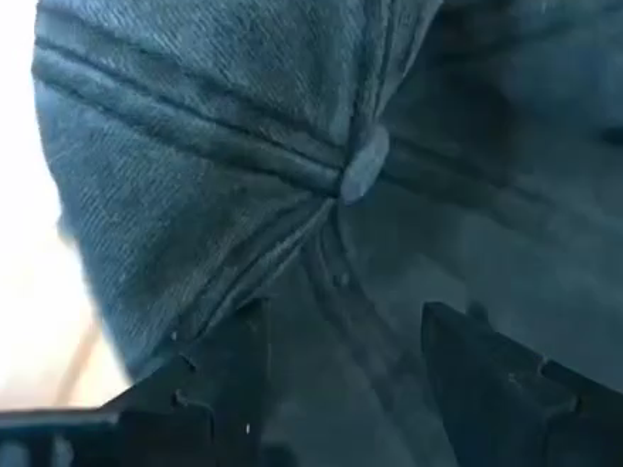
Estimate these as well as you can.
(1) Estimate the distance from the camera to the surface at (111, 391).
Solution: 6.3 in
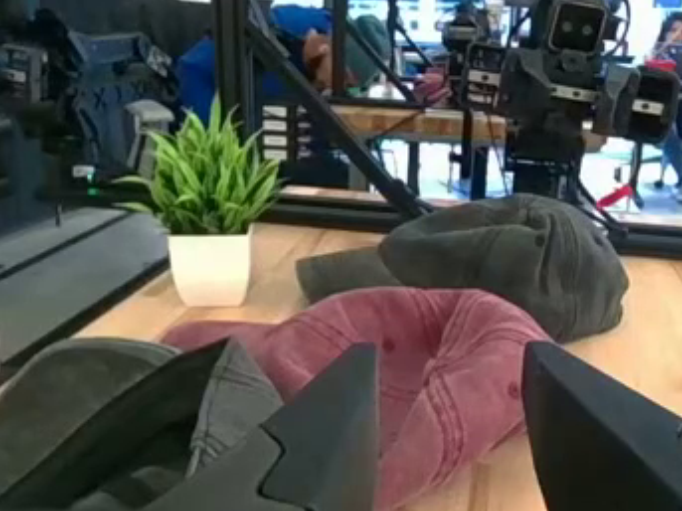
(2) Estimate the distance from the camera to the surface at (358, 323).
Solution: 17.2 in
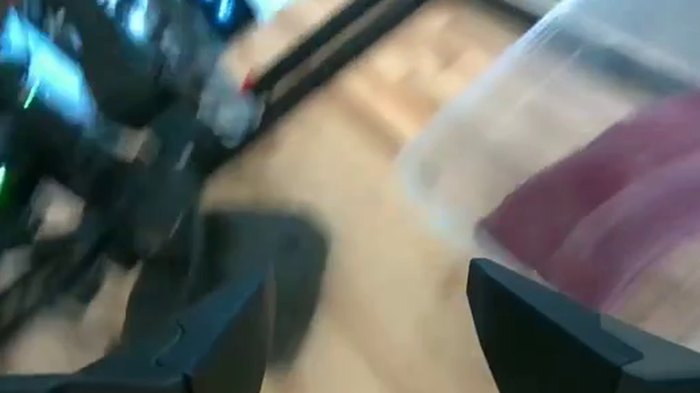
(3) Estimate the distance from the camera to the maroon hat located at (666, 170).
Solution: 9.0 in
